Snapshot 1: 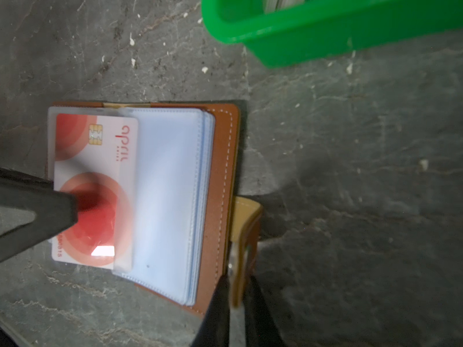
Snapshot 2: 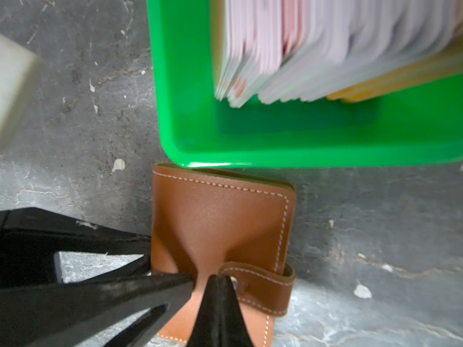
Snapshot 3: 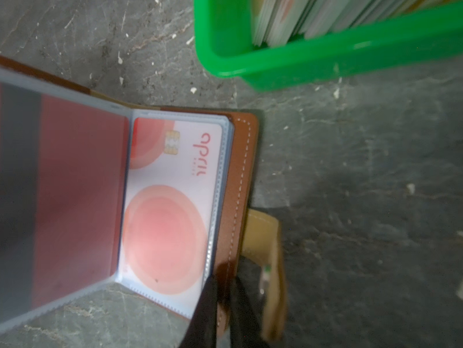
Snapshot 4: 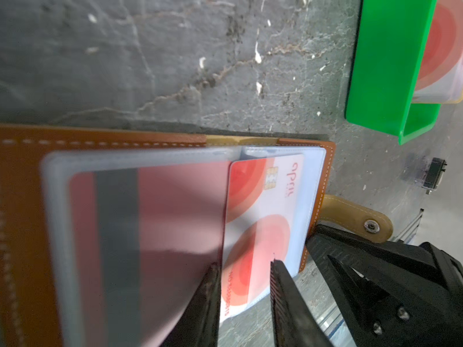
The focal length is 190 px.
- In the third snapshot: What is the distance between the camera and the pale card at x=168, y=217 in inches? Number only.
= 3.9
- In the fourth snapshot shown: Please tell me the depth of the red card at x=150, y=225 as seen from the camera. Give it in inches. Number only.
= 2.9
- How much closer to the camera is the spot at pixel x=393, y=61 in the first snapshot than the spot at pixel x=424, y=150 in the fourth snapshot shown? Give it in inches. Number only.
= 10.7
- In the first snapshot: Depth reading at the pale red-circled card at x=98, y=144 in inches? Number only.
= 4.6
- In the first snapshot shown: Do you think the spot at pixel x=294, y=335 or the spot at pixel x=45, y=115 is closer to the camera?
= spot at pixel x=294, y=335
